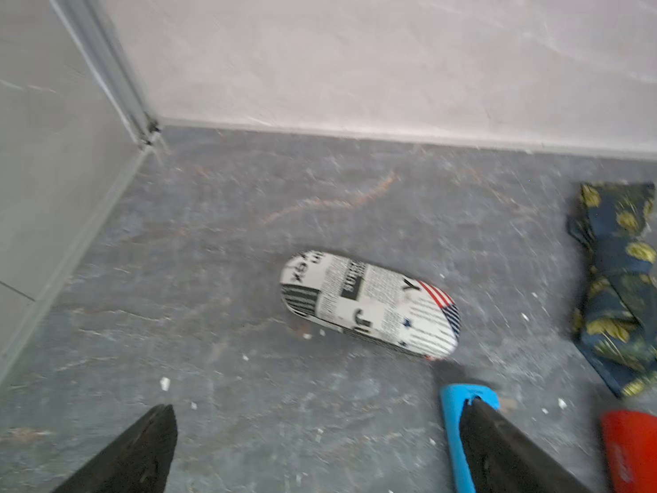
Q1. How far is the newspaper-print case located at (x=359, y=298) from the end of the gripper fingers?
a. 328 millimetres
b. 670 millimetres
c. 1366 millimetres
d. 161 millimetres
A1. d.

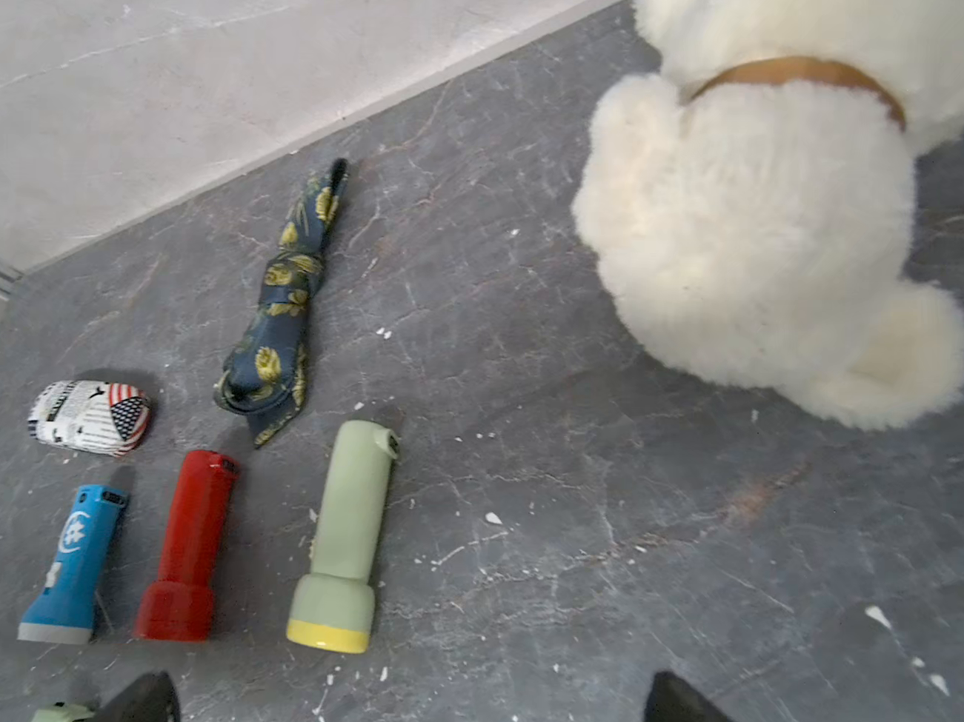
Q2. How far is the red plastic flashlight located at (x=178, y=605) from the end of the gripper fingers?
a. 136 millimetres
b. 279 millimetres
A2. b.

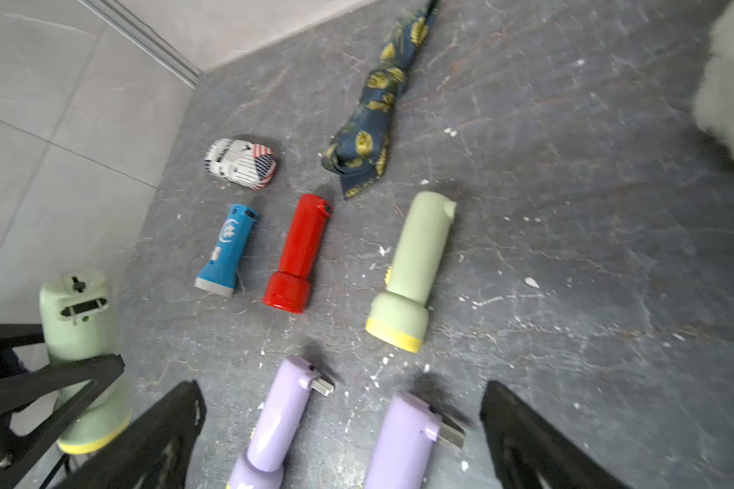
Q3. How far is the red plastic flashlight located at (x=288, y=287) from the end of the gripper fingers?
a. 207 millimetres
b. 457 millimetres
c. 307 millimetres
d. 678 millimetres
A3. a.

